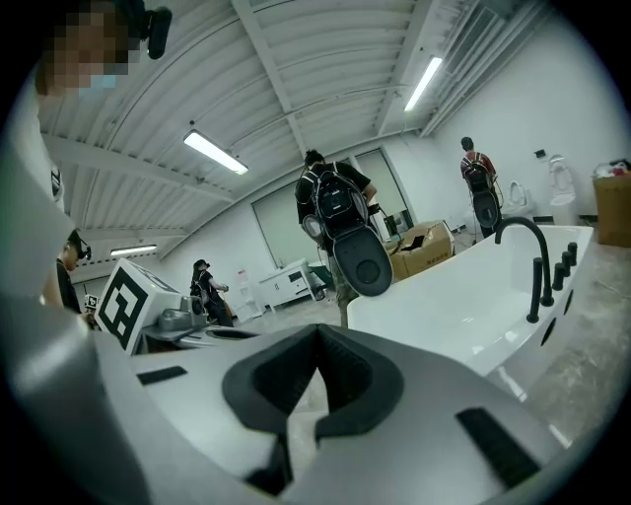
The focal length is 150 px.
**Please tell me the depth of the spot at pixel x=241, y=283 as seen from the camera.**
I'd estimate 3.14 m.

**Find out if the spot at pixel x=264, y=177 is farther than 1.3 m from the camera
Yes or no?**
yes

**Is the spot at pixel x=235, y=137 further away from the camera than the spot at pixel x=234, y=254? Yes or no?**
no

